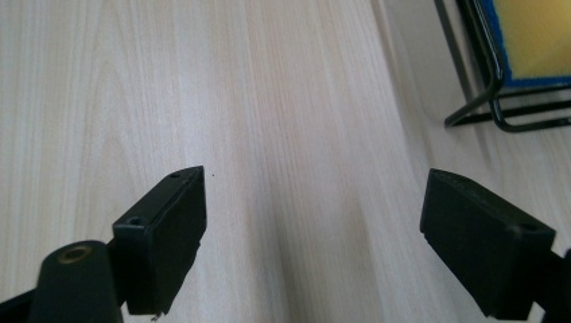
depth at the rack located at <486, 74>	11.5cm
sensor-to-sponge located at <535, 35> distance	10.0cm
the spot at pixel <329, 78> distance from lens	15.5cm
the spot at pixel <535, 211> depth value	13.8cm
